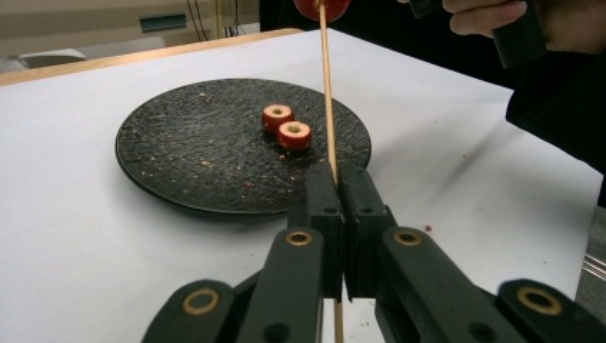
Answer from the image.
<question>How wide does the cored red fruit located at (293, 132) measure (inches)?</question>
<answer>1.1 inches.</answer>
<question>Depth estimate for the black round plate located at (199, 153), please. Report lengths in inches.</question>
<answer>9.9 inches.</answer>
